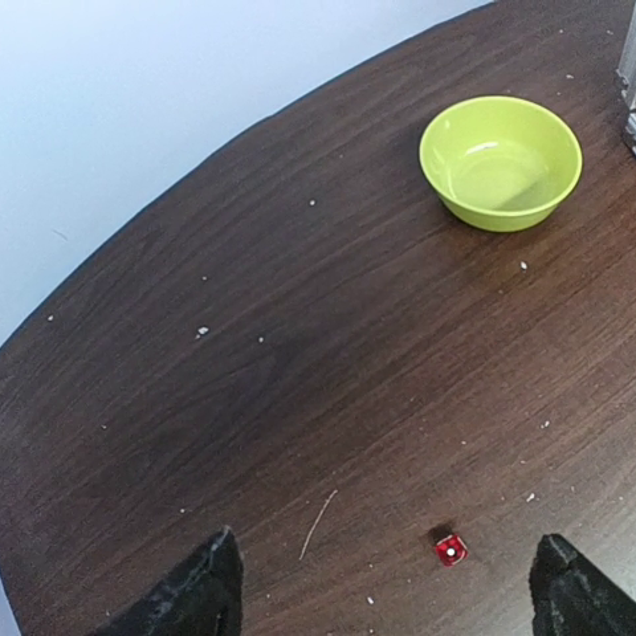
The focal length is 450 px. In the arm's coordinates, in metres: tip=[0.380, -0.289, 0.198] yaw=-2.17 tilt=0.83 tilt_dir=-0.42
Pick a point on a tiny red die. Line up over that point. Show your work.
Tiny red die: pixel (451, 549)
Where the gripper would land: (439, 526)
Offset right in the image ≈ 0.008 m
Offset up in the image ≈ -0.015 m
Image right, in the arm's axes = (cos(yaw), sin(yaw)) = (cos(-2.17), sin(-2.17)) = (-0.564, -0.826)
Image up, in the arm's axes = (-sin(yaw), cos(yaw)) = (0.826, -0.564)
Move = offset right × image right + offset up × image up = 0.008 × (-0.564, -0.826) + (-0.015) × (0.826, -0.564) = (-0.017, 0.002) m
New position = tip + move = (0.380, -0.289) + (-0.017, 0.002) = (0.363, -0.287) m
Length of the move = √((-0.017)² + 0.002²) = 0.017 m
Lined up before moving (within 0.02 m)? 0.017 < 0.02, so yes
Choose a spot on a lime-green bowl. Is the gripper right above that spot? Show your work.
Lime-green bowl: pixel (500, 158)
Where the gripper would land: (439, 526)
Offset right in the image ≈ 0.060 m
Offset up in the image ≈ 0.265 m
Image right, in the arm's axes = (cos(yaw), sin(yaw)) = (cos(-2.17), sin(-2.17)) = (-0.564, -0.826)
Image up, in the arm's axes = (-sin(yaw), cos(yaw)) = (0.826, -0.564)
Move = offset right × image right + offset up × image up = 0.060 × (-0.564, -0.826) + 0.265 × (0.826, -0.564) = (0.185, -0.199) m
New position = tip + move = (0.380, -0.289) + (0.185, -0.199) = (0.565, -0.488) m
Length of the move = √(0.185² + (-0.199)²) = 0.272 m
Lined up (within 0.02 m)? 0.272 ≥ 0.02, so no
